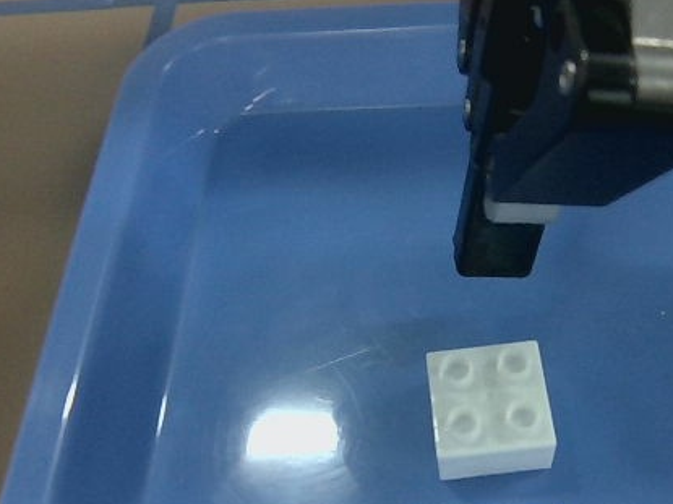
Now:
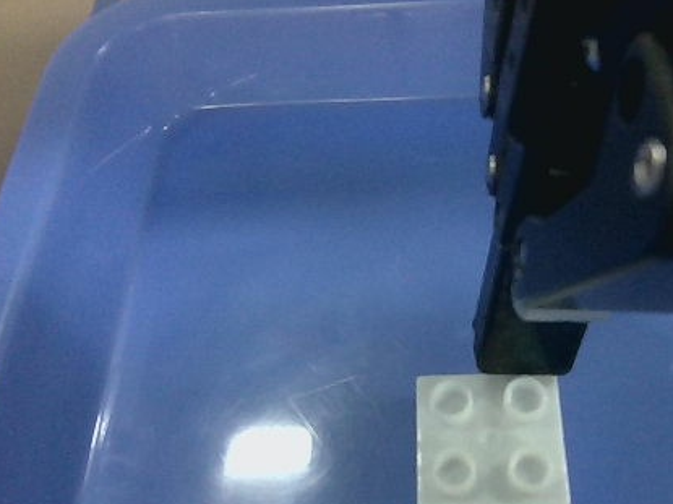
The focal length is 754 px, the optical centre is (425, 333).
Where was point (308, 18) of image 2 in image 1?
[341, 41]
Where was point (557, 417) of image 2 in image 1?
[540, 374]
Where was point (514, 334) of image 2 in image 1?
moved
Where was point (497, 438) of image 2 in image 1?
[494, 395]
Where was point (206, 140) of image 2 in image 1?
[251, 143]
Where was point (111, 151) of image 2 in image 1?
[172, 153]
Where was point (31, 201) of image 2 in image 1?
[112, 195]
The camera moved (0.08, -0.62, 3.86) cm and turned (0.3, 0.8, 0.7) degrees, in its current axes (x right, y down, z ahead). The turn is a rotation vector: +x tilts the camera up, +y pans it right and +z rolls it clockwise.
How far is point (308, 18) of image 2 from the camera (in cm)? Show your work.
Match in image 1: (341, 41)
Lens distortion: small
Corrected for the turn = (341, 41) rotated by (-0.3, -0.8, -0.7) degrees = (327, 46)
Shift in y = 46 − 18 = 28 px
Pixels from centre = 46 − 333 = -287 px
Depth = (focal length × move down − pixels from centre × move ahead) ÷ shift = (754 × (-0.62) − (-287) × 3.86) ÷ 28 = (-467.48 − (-1107.82)) ÷ 28 = 640.34 ÷ 28 = 22.9 cm
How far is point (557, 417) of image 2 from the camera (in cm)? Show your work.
Match in image 1: (540, 374)
Lens distortion: small
Corrected for the turn = (540, 374) rotated by (-0.3, -0.8, -0.7) degrees = (530, 377)
Shift in y = 377 − 417 = -40 px
Pixels from centre = 377 − 333 = 44 px
Depth = (focal length × move down − pixels from centre × move ahead) ÷ shift = (754 × (-0.62) − 44 × 3.86) ÷ (-40) = (-467.48 − 169.84) ÷ (-40) = -637.32 ÷ (-40) = 15.9 cm
